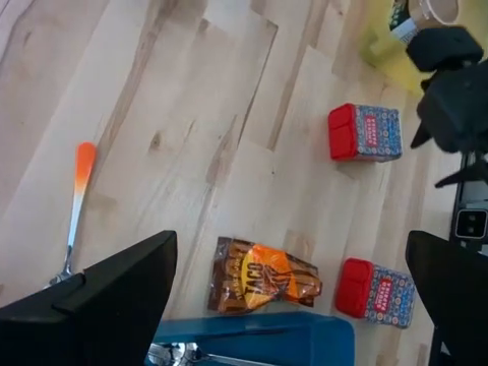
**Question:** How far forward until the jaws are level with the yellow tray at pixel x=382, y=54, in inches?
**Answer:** 14.9 inches

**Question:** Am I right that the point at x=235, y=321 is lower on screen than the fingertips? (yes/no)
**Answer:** yes

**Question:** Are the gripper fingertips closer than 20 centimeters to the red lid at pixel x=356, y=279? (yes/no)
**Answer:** no

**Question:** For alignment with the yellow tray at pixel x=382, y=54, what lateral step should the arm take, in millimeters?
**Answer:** 146 millimeters right

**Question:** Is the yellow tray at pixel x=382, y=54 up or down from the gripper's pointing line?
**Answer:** up

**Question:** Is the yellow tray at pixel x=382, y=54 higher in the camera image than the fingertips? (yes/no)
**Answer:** yes

